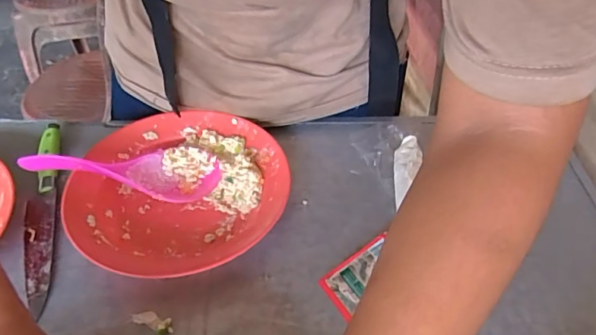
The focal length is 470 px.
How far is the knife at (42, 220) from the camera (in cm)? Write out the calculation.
Opposite edges: (48, 124), (35, 320)
Real span across the line of sight ~ 19.6 cm
Span in pixels = sqrt((48 - 35)**2 + (320 - 124)**2) = 196 px
Depth = focal length * real span / span in pixels = 470 * 19.6 / 196 = 47.0 cm
